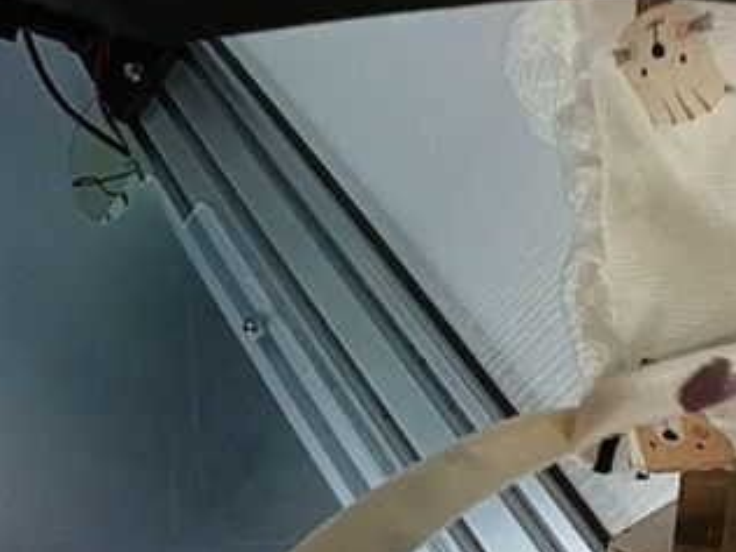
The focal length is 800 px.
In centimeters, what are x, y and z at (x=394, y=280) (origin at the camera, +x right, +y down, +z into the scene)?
(1.3, 0.2, 37.9)

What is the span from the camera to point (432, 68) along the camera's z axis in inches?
15.11

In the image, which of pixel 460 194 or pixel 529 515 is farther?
pixel 460 194

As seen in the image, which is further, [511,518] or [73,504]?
[73,504]

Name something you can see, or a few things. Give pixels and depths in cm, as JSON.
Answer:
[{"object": "floor", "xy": [87, 439], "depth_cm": 50.2}]

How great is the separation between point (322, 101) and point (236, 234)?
0.087m

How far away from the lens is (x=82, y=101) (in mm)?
548

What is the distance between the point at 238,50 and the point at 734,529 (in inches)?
15.71

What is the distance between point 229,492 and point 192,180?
0.600 ft

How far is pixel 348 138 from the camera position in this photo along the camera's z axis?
1.346 feet

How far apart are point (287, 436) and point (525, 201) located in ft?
0.544

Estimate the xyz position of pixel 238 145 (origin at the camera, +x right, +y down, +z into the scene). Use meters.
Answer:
(-0.073, -0.074, 0.447)

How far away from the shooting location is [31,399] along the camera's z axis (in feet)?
1.800

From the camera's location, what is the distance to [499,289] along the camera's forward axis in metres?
0.351

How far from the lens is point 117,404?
0.486 meters

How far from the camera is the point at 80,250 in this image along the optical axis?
1.732ft

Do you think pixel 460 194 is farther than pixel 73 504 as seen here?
No

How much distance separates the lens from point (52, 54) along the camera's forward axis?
0.584m
